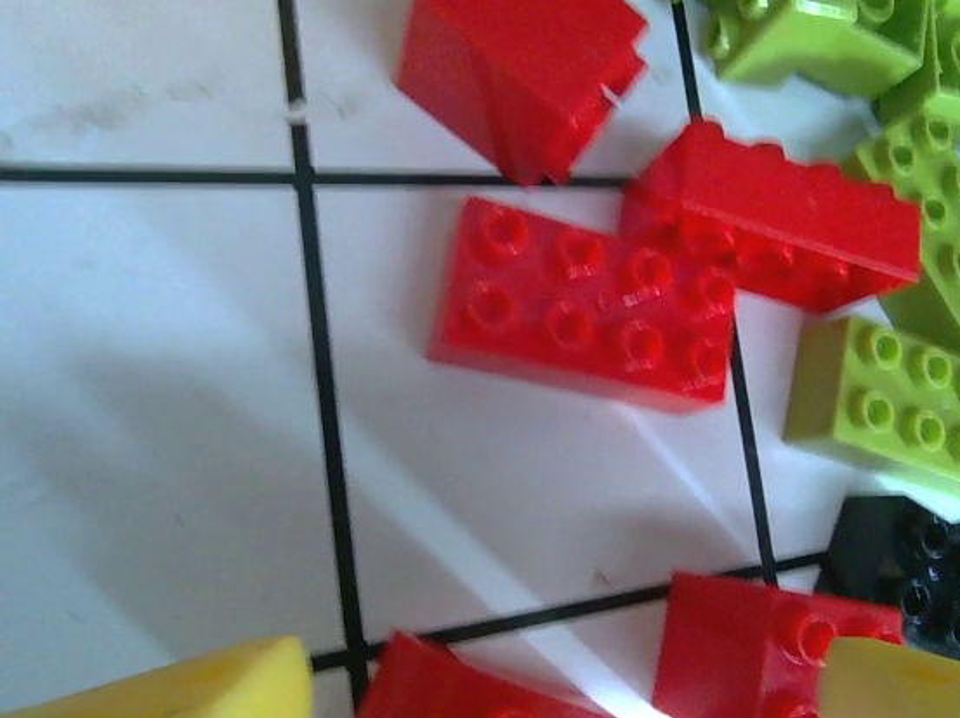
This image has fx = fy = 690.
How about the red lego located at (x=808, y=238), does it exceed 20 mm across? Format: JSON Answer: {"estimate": true}
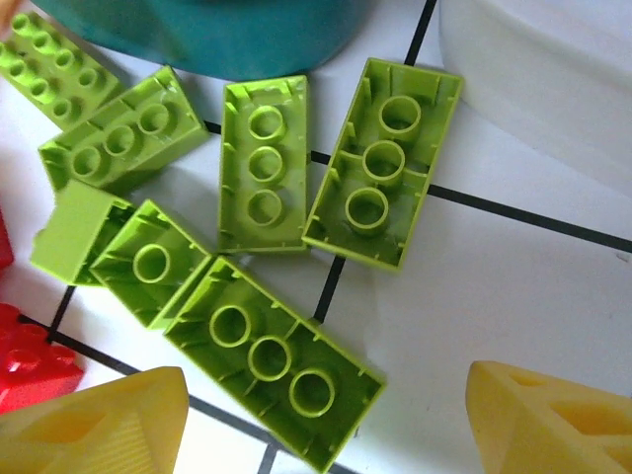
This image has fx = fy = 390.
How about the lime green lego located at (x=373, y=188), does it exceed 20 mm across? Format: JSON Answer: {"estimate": true}
